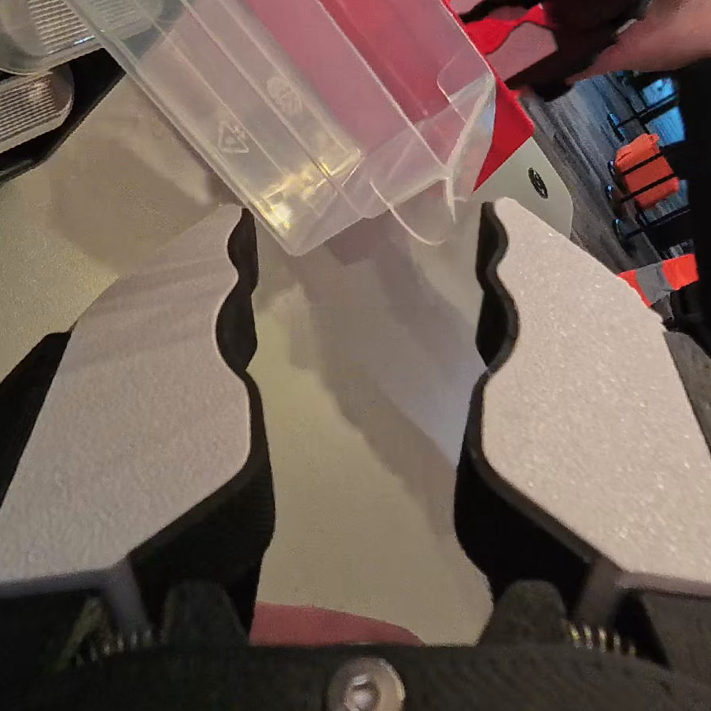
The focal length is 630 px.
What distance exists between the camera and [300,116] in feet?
0.34

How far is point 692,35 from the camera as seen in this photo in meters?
0.33

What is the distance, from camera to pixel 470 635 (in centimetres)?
31.7

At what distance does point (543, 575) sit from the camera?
71 millimetres

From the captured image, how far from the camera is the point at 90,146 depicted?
0.24m

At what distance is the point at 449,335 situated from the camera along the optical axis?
0.39m

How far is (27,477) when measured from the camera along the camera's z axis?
7.4 centimetres

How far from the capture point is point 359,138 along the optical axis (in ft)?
0.34

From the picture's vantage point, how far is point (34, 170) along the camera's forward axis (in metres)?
0.22
